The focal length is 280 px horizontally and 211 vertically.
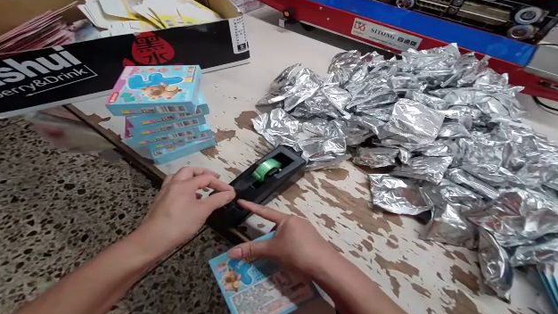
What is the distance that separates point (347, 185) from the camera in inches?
19.13

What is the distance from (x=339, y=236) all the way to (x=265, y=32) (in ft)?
2.481

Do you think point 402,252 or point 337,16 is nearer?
point 402,252

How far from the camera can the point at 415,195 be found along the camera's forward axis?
18.13 inches

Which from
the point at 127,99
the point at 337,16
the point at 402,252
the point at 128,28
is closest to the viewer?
the point at 127,99

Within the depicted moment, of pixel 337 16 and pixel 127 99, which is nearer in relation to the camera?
pixel 127 99

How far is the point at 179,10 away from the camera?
60.3 centimetres

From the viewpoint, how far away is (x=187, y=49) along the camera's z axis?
2.889ft

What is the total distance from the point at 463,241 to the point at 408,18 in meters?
0.748

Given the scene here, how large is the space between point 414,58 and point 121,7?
2.166 ft

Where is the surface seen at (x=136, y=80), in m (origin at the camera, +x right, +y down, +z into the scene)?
(-0.194, -0.142, 0.383)

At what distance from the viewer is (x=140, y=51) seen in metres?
0.531

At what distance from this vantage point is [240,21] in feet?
1.834

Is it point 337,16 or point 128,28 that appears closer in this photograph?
point 128,28

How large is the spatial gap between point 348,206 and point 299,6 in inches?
28.97

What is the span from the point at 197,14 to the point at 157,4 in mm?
86

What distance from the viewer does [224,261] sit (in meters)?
0.392

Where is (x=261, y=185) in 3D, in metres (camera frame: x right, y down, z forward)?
(-0.023, 0.052, 0.434)

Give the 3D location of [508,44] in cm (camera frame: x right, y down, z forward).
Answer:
(58.9, -37.3, 59.0)

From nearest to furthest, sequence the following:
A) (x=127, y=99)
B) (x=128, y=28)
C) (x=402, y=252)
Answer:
(x=127, y=99) < (x=402, y=252) < (x=128, y=28)

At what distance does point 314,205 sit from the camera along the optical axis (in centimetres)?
46.9

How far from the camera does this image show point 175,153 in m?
0.514

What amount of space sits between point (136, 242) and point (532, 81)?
2.503 ft
